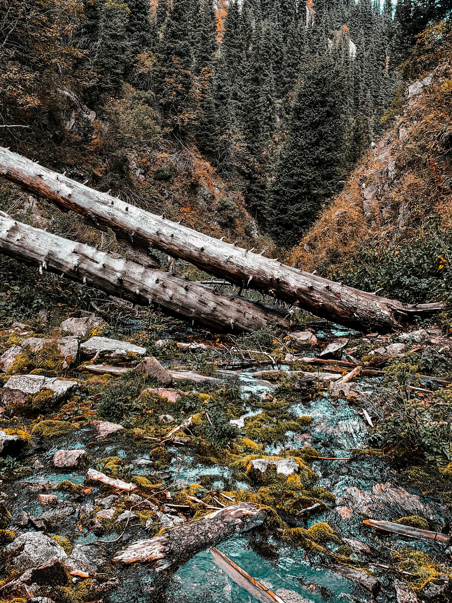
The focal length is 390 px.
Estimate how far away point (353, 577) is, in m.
2.439
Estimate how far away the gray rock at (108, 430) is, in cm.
424.2
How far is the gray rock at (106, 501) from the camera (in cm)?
305.9
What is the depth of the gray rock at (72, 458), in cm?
353.3
